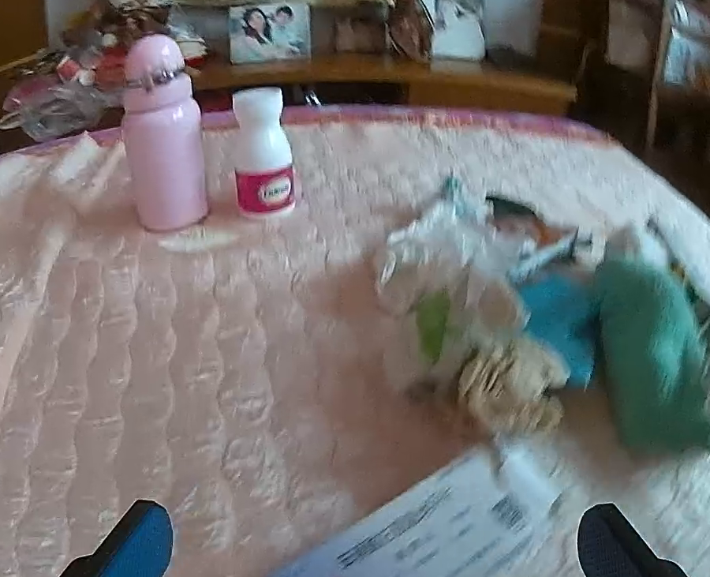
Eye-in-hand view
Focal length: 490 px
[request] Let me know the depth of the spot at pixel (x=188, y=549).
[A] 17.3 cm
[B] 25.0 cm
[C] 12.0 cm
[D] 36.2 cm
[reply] A
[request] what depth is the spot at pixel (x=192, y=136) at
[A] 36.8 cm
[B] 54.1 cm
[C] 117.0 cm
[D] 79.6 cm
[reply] A
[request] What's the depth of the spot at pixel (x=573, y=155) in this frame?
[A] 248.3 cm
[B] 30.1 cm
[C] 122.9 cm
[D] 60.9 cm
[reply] D
